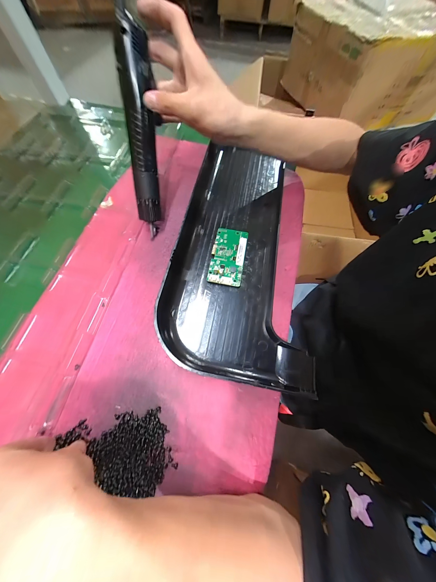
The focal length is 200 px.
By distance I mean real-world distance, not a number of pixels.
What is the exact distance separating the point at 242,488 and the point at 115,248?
33.8 cm

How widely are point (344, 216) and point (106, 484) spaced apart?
149.4cm

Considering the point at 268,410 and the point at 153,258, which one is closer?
the point at 268,410

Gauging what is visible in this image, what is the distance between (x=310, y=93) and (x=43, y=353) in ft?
3.728

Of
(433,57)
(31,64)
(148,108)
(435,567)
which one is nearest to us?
(435,567)

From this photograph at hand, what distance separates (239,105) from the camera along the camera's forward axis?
23.7 centimetres

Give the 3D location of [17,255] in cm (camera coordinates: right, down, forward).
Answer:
(-29.8, -5.3, 29.6)

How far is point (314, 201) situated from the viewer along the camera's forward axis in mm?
1137

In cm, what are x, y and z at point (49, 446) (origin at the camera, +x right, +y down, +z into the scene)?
(-16.6, 15.3, 19.7)

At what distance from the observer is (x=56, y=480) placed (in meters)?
0.114

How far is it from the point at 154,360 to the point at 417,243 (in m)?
0.349

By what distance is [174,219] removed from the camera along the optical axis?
33.5 centimetres

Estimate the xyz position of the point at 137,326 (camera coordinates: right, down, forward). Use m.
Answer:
(-0.105, 0.047, 0.260)

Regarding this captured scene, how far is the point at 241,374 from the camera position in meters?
0.227

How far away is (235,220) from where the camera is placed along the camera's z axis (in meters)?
0.331

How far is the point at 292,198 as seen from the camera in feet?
1.189

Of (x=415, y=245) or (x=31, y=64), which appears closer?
(x=415, y=245)

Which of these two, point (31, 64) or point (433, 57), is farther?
point (433, 57)

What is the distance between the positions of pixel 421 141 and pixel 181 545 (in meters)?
0.444

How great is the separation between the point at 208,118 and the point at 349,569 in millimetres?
426

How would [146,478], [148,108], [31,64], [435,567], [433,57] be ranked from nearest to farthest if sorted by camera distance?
[435,567]
[146,478]
[148,108]
[31,64]
[433,57]

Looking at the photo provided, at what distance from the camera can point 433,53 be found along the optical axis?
64.6cm

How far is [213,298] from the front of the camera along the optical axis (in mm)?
272
